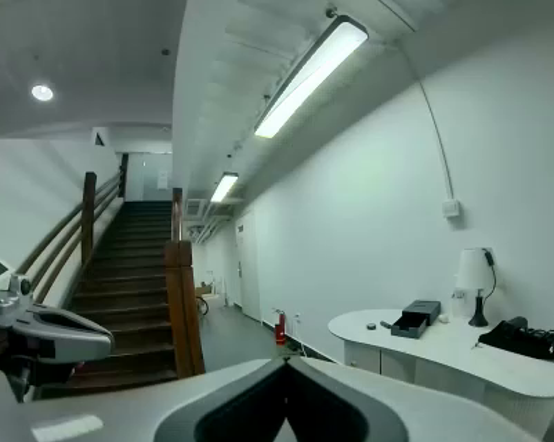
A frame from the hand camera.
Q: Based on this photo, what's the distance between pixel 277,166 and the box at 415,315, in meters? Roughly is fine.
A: Approximately 2.52 m
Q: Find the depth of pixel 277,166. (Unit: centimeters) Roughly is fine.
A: Approximately 294 cm
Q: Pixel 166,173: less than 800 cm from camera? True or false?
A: True
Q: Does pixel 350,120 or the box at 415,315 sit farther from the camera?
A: Pixel 350,120
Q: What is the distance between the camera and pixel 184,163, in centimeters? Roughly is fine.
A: Approximately 251 cm
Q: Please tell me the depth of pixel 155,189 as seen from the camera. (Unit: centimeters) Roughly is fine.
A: Approximately 456 cm
